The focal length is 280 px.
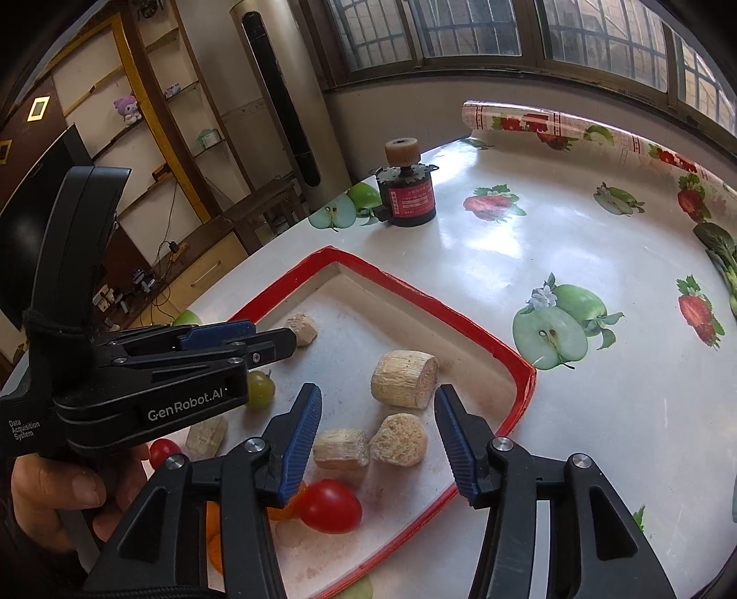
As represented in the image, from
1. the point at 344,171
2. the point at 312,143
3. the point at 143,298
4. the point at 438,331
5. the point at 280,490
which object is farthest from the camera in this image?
the point at 344,171

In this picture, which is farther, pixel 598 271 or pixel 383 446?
pixel 598 271

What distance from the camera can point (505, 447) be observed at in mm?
75

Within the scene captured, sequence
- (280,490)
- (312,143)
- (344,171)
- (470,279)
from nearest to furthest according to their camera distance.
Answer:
(280,490) → (470,279) → (312,143) → (344,171)

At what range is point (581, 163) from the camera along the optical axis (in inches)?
12.19

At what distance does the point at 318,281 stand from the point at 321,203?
5.981 ft

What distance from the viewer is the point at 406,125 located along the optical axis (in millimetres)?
1348

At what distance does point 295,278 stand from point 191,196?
1.868 m

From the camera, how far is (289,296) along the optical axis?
0.244m

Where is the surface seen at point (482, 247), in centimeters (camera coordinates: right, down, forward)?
(9.9, -6.6, 24.7)

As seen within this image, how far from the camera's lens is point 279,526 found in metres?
0.132

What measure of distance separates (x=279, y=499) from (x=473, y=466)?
5.5cm

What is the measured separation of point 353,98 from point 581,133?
1.696 meters

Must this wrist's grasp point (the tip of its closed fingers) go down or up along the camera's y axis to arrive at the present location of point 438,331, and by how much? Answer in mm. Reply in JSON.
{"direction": "up", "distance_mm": 27}

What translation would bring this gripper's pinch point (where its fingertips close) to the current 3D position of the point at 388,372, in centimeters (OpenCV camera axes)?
(0.5, -0.7, 2.3)

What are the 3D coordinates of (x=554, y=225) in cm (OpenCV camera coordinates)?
(18.9, -9.7, 24.5)

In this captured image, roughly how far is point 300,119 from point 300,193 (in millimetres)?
573

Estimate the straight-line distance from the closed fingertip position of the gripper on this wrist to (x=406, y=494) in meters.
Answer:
0.064

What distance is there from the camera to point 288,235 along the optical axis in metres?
0.300

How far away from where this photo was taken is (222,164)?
1494 millimetres

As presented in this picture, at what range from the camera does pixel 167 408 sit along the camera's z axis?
2.87 inches

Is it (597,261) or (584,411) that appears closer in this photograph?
(584,411)

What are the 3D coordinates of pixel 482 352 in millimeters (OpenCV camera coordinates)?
(66, 22, 166)

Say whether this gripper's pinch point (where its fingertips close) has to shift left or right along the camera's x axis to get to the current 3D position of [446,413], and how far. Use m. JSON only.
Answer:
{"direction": "right", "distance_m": 0.026}

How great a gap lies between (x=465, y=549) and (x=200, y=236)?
6.567ft

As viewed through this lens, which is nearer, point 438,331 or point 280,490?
point 280,490

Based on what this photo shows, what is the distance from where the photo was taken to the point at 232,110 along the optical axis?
54.29 inches
